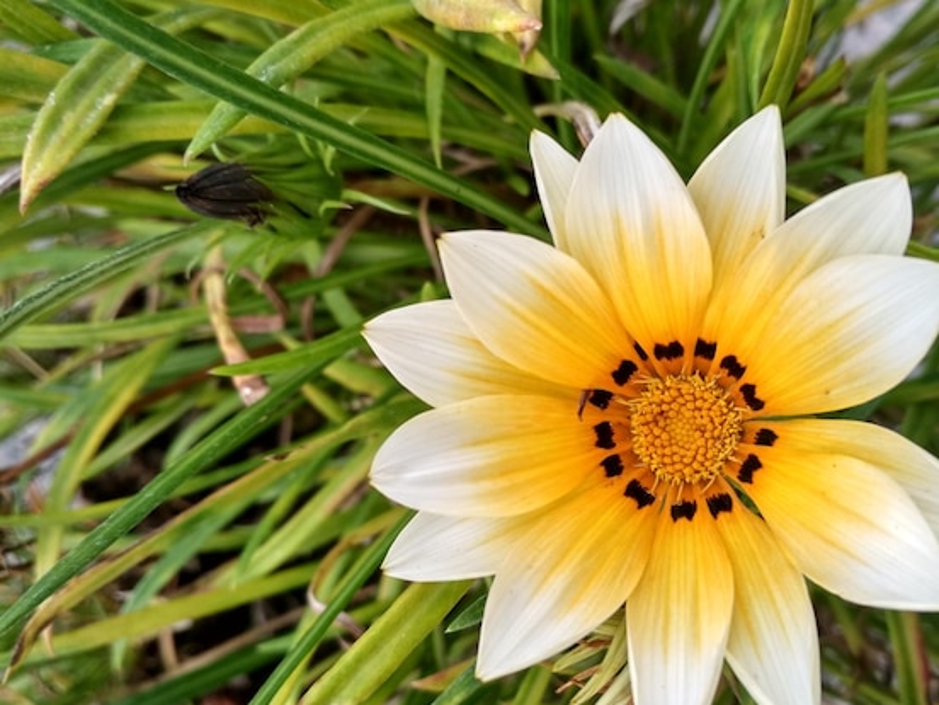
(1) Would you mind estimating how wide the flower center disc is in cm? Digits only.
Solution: 1.4
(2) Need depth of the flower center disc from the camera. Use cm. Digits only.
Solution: 19.4
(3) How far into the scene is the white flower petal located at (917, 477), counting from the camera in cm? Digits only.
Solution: 16.9
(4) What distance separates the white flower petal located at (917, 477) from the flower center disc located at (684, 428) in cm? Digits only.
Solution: 3.5
